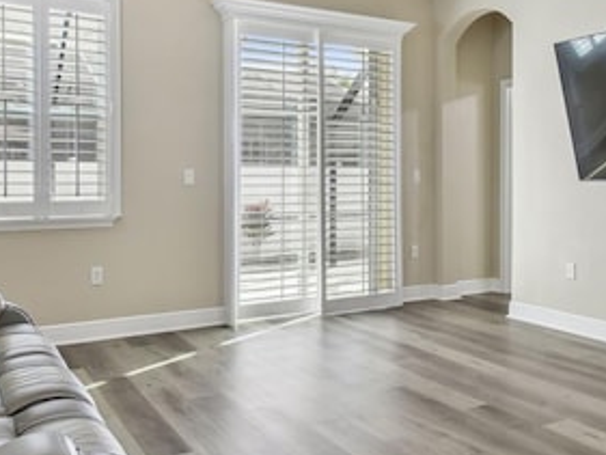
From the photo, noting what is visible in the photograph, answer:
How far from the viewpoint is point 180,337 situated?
518 cm

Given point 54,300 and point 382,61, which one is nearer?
point 54,300

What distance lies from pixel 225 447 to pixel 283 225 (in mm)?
2753

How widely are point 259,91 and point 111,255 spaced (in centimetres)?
167

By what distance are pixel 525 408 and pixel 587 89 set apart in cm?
220

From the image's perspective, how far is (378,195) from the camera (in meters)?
6.04

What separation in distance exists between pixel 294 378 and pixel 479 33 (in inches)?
167

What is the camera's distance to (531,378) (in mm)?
3872

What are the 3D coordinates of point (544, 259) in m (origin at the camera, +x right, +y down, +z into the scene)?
(1.88, 0.25, 5.19)

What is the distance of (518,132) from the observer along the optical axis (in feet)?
17.7

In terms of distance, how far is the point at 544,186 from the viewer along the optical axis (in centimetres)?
516

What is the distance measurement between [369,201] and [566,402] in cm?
288

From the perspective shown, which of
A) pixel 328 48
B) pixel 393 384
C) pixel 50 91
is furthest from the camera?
pixel 328 48

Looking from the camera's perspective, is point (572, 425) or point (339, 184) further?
point (339, 184)

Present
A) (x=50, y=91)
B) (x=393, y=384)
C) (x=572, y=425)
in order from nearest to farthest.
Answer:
(x=572, y=425), (x=393, y=384), (x=50, y=91)

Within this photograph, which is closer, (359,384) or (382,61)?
(359,384)

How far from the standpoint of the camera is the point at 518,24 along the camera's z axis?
532cm

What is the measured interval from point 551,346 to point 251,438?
2.39 m

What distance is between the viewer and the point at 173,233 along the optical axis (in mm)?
5392

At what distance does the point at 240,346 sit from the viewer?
193 inches

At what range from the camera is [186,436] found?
3224 millimetres

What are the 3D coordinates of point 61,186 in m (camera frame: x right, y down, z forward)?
(-1.63, -0.29, 4.95)

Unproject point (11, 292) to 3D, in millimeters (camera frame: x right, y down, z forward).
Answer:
(-1903, 417, 4890)
